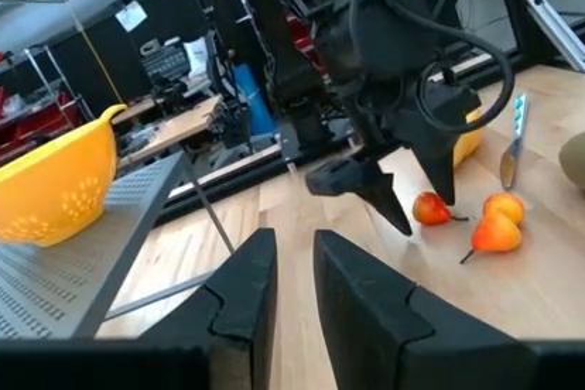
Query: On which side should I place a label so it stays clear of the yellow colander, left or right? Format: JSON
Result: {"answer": "right"}
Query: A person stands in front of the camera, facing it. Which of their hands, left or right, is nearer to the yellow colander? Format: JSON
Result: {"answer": "right"}
